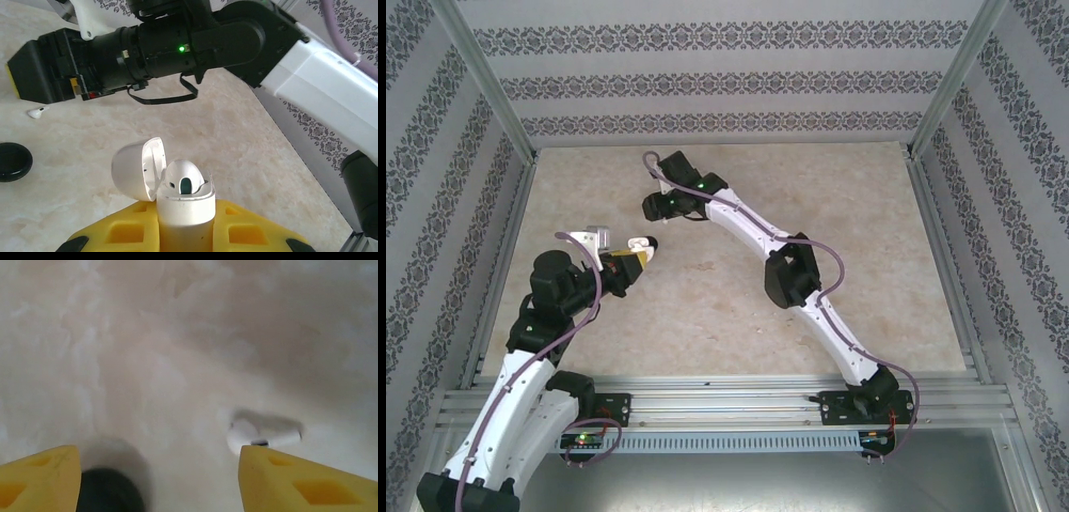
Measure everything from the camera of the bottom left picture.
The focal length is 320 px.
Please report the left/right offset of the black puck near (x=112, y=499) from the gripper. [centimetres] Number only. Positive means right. -2.3
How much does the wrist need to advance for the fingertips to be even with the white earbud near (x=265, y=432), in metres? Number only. 0.050
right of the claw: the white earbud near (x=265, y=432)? Yes.
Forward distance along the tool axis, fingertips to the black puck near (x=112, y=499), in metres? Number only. 0.037
